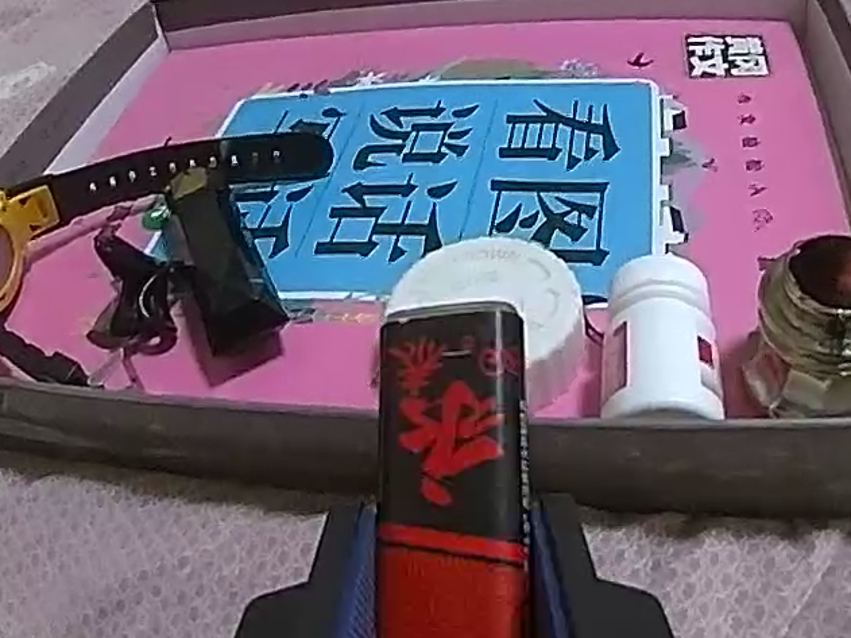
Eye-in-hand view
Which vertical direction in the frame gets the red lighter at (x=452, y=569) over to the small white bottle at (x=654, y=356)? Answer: Up.
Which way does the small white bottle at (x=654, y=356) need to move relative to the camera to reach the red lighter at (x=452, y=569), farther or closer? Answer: Closer.
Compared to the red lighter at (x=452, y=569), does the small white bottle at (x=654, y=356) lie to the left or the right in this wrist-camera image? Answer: Right.
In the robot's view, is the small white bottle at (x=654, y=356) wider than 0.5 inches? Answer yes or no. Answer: Yes.
